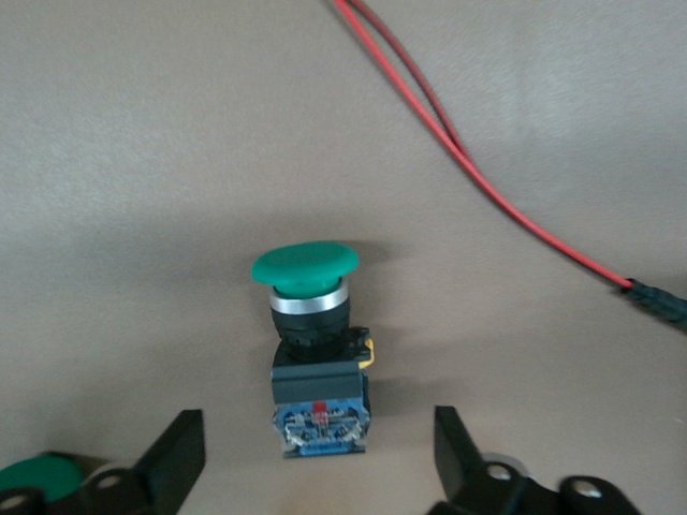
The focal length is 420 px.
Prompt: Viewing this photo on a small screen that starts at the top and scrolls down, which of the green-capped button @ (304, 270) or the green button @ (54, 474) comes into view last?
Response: the green button

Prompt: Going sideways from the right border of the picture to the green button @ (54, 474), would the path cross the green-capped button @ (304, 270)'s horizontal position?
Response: yes

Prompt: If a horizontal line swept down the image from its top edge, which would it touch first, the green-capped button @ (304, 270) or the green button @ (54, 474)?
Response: the green-capped button

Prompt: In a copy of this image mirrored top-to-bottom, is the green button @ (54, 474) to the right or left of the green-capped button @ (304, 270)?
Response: left

